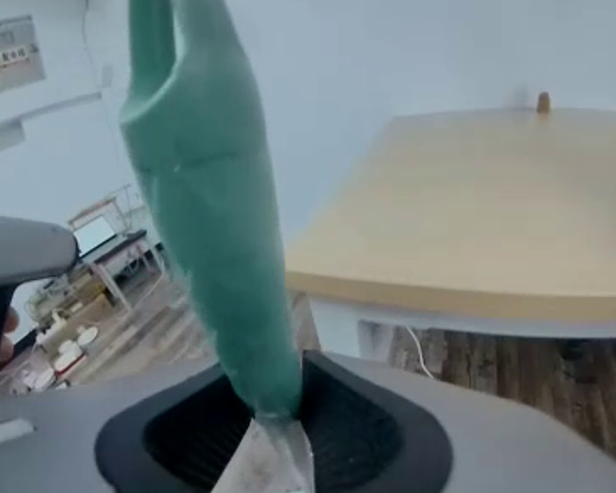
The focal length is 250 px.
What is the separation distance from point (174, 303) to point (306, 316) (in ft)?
2.72

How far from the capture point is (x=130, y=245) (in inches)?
55.10

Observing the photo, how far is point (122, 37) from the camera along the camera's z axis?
115.9 cm

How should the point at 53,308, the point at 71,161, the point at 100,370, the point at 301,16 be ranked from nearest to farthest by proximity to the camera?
the point at 301,16
the point at 100,370
the point at 53,308
the point at 71,161

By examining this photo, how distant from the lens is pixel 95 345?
1167mm

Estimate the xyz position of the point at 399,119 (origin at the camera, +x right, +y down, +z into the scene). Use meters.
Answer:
(0.374, -0.502, 0.936)

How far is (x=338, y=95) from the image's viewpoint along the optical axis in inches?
40.02

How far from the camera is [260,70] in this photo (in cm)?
106.5

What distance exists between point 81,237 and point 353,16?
1.97 m

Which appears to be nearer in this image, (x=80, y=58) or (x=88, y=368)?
(x=88, y=368)

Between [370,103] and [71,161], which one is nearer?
[370,103]

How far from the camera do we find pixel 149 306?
55.89 inches

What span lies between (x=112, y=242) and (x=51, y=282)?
1.783 ft

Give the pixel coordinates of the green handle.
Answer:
(199,140)

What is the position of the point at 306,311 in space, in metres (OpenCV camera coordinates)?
(-0.006, 0.308, 1.199)

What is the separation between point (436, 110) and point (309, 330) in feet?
3.45

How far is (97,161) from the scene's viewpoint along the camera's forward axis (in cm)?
157.1

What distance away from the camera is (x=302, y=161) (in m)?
1.26
